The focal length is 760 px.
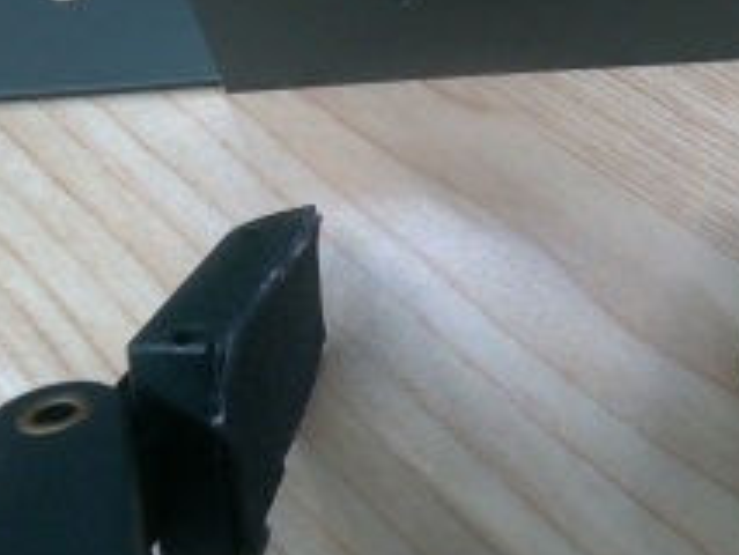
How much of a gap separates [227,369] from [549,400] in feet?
0.174

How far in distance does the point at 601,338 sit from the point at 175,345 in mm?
64

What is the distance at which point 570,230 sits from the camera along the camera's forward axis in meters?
0.113

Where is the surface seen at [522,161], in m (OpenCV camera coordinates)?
(0.025, -0.019, 0.120)

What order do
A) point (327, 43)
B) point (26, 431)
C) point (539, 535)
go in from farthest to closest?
point (327, 43)
point (539, 535)
point (26, 431)

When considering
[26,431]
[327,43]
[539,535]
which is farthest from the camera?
[327,43]

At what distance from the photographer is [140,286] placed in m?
0.118

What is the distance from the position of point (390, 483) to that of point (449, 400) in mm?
13

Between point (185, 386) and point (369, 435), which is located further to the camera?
point (369, 435)

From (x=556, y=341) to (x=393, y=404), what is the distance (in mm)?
25

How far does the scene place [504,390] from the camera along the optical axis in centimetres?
10.4

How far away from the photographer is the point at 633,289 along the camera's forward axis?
4.25 inches

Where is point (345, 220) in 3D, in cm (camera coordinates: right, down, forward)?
(-0.3, -0.9, 11.9)

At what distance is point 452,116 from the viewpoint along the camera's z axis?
0.125m

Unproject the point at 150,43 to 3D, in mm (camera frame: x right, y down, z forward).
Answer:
(-38, -42, 138)

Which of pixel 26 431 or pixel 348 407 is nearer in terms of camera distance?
pixel 26 431

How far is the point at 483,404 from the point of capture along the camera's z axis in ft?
0.339

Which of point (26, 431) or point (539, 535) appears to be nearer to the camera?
point (26, 431)

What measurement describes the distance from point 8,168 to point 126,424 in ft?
0.275

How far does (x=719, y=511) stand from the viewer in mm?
93

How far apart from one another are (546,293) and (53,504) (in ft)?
0.239

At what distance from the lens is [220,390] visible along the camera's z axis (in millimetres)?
65

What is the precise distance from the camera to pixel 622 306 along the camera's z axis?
0.107 meters
